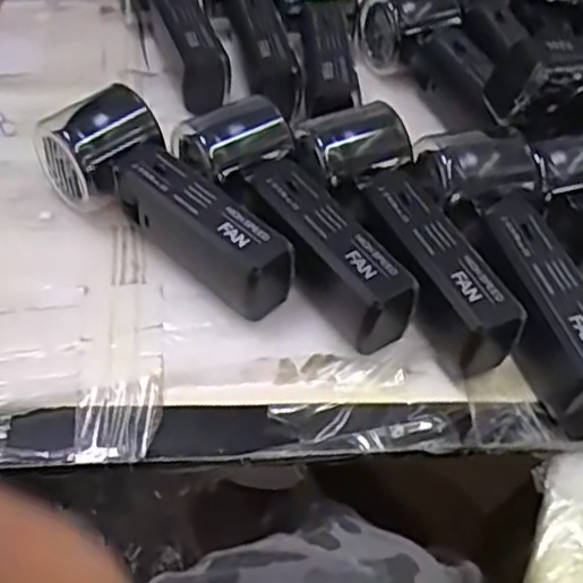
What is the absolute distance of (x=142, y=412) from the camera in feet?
1.14

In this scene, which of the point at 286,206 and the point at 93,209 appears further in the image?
the point at 93,209

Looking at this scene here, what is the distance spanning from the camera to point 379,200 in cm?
38.6

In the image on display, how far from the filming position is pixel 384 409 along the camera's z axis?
359 mm

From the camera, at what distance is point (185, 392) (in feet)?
1.16

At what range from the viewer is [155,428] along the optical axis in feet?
1.12

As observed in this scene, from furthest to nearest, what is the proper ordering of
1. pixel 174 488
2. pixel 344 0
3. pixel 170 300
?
1. pixel 174 488
2. pixel 344 0
3. pixel 170 300

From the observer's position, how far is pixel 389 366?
373mm

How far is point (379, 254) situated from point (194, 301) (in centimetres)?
9.7

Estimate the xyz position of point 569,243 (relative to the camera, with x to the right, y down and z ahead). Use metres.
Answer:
(0.148, -0.026, 0.413)

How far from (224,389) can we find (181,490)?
1.724 feet

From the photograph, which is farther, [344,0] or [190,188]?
[344,0]

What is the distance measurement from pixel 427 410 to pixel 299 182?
12.7cm

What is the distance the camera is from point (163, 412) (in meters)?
0.35

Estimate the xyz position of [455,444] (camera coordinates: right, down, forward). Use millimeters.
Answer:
(75, 70, 352)

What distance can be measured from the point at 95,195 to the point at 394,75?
24.2 centimetres

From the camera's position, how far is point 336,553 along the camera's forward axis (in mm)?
336

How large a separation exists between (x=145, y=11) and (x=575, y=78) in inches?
12.98

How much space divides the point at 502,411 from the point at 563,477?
0.04m

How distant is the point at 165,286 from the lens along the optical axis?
1.280 ft

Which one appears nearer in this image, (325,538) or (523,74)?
(325,538)

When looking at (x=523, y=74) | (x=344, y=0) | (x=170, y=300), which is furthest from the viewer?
(x=344, y=0)

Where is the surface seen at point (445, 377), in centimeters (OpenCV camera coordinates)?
(7.5, 4.2, 37.6)
